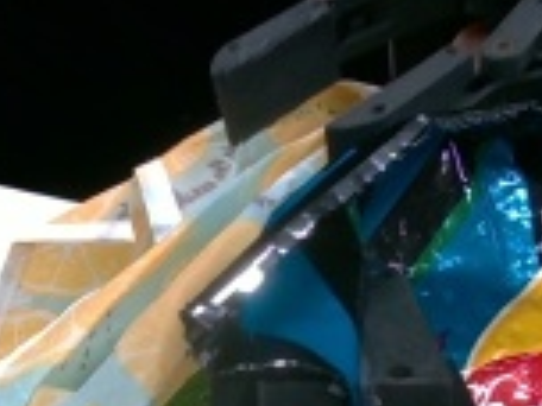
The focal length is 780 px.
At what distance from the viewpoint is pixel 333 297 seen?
119 millimetres

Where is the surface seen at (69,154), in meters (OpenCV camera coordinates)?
(-0.351, -0.081, 1.346)

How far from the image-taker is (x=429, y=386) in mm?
83

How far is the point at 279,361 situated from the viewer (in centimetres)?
10.4

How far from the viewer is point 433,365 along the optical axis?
87 mm

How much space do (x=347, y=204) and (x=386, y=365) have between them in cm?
5.1

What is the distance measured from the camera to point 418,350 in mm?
91

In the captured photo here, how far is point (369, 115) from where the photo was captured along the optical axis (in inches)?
6.73

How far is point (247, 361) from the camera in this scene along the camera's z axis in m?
0.105

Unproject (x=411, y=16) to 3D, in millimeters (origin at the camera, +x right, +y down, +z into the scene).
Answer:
(41, -54, 232)

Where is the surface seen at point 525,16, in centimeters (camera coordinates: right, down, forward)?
(6.2, -4.5, 19.3)

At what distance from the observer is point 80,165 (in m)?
1.352

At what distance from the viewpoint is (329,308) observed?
11.7 centimetres

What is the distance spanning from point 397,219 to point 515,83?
2.33 inches
